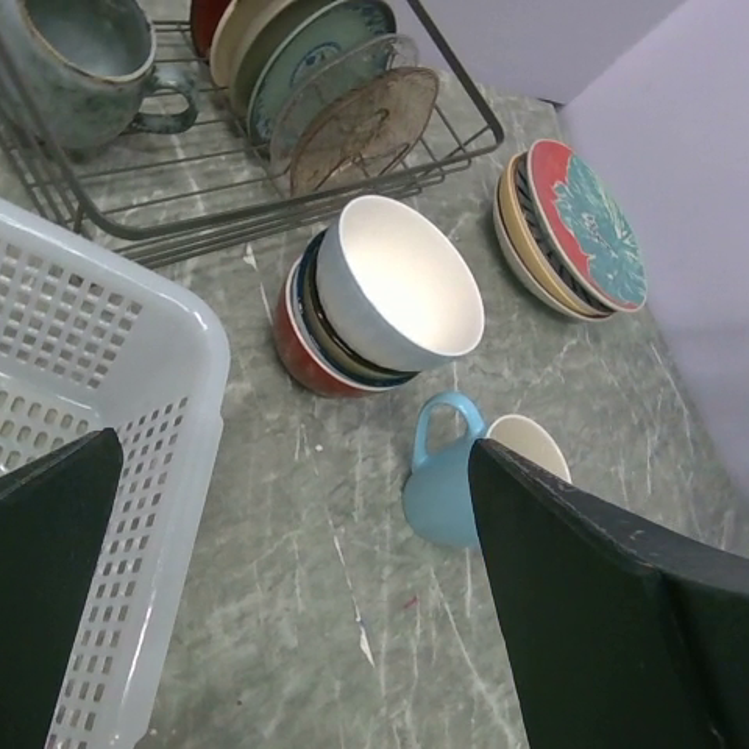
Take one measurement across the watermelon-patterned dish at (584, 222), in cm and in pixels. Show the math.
Real size: about 21.2 cm
Edge pixels: (531, 147), (641, 307)
Size in pixels = sqrt((641 - 531)^2 + (307 - 147)^2) = 194 px
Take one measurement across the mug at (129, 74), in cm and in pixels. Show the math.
Real size: about 10.4 cm
Edge pixels: (21, 74), (192, 74)
Size in pixels = 192 - 21 = 171 px
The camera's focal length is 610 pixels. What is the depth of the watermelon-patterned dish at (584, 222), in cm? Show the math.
Distance from the camera = focal length * real size / size in pixels = 610 * 21.2 / 194 = 66.7 cm
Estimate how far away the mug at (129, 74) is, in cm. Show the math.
Distance from the camera = focal length * real size / size in pixels = 610 * 10.4 / 171 = 37.1 cm
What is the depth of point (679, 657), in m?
0.062
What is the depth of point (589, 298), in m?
0.619
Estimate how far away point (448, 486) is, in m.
0.421
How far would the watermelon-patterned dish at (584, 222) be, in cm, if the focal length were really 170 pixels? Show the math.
Distance from the camera = focal length * real size / size in pixels = 170 * 21.2 / 194 = 18.6 cm
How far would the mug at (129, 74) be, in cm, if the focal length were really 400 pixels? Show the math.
Distance from the camera = focal length * real size / size in pixels = 400 * 10.4 / 171 = 24.3 cm
